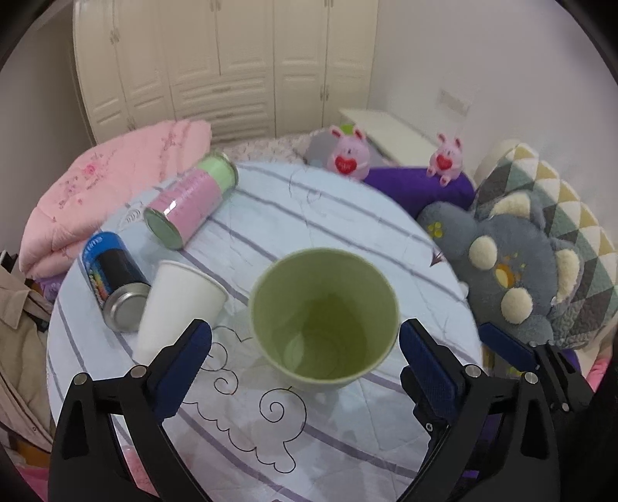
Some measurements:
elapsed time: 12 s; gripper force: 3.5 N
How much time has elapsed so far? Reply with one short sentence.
The elapsed time is 12 s.
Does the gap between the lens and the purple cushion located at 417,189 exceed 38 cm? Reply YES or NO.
YES
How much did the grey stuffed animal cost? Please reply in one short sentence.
I can't tell the price of the stuffed animal from the photo.
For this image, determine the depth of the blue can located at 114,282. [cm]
approx. 16.6 cm
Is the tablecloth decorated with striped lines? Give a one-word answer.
Yes
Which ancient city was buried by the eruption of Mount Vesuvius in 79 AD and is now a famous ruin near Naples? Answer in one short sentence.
The city was Pompeii.
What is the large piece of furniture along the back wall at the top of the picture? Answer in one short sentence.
It is a white wardrobe with several doors and drawers.
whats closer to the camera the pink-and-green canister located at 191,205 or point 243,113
the pink-and-green canister located at 191,205
